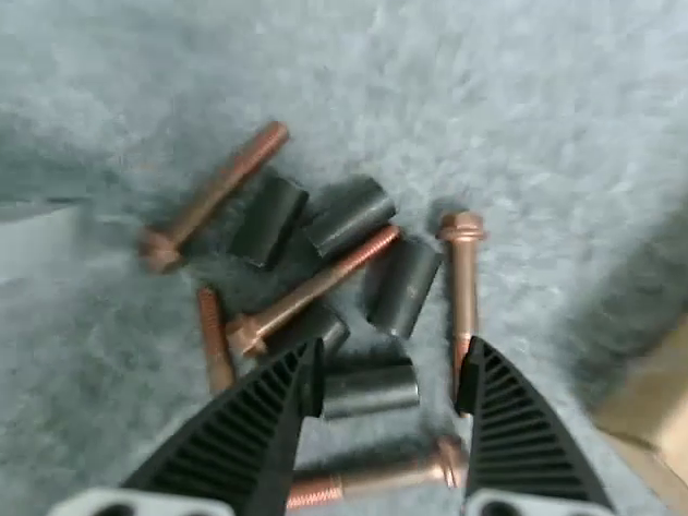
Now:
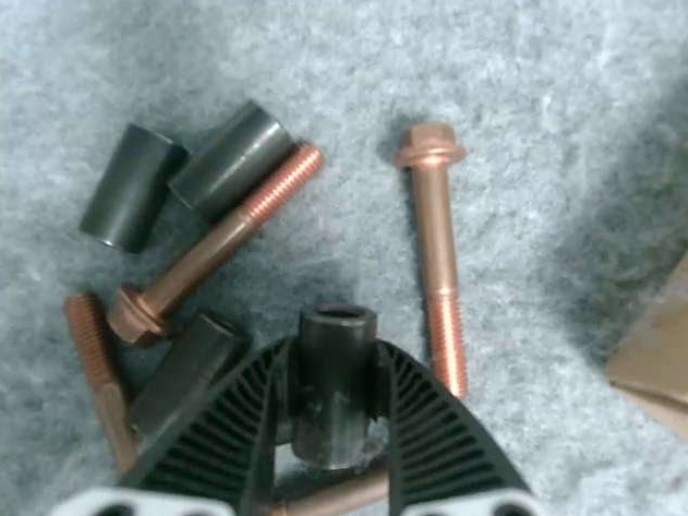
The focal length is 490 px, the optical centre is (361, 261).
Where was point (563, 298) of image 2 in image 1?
[569, 357]
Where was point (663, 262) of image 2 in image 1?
[647, 343]
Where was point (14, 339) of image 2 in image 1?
[149, 314]
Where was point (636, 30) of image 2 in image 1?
[650, 170]
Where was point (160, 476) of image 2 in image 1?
on the gripper
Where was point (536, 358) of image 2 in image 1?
hidden
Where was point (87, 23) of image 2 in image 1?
[245, 87]
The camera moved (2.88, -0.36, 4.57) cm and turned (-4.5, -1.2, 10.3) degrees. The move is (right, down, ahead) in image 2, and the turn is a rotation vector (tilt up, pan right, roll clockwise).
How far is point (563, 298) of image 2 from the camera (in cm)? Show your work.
Same point in image 1: (569, 357)
Lens distortion: small
Without the rotation = (569, 357) rotated by (4.5, 1.2, -10.3) degrees = (590, 279)
Disparity in x = 590 - 563 = 27 px
Pixels from centre = 590 - 361 = 229 px
Depth = (focal length * move right - pixels from centre * move ahead) / disparity = (490 * 2.88 - 229 * 4.57) / 27 = (1411.2 - 1046.53) / 27 = 364.67 / 27 = 13.5 cm
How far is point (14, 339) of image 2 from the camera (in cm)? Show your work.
Same point in image 1: (149, 314)
Lens distortion: small
Without the rotation = (149, 314) rotated by (4.5, 1.2, -10.3) degrees = (172, 311)
Disparity in x = 172 - 14 = 158 px
Pixels from centre = 172 - 361 = -189 px
Depth = (focal length * move right - pixels from centre * move ahead) / disparity = (490 * 2.88 - (-189) * 4.57) / 158 = (1411.2 - (-863.73)) / 158 = 2274.93 / 158 = 14.4 cm
